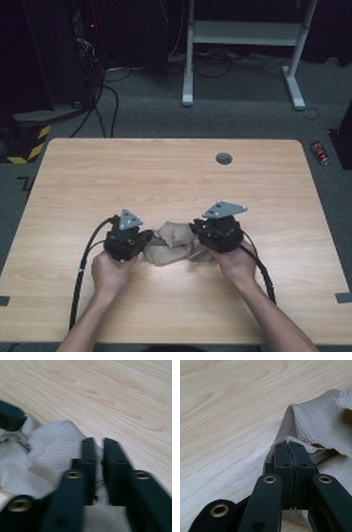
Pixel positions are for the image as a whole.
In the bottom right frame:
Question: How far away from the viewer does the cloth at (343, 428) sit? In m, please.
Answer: 0.123 m.

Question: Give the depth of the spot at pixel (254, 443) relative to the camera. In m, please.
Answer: 0.154 m.

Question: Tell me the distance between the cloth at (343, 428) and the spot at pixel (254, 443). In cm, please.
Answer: 8.1 cm.

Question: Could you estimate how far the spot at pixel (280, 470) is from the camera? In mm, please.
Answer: 78 mm.

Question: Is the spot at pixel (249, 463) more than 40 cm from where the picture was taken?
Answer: No.

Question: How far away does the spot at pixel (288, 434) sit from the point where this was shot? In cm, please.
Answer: 12.5 cm.

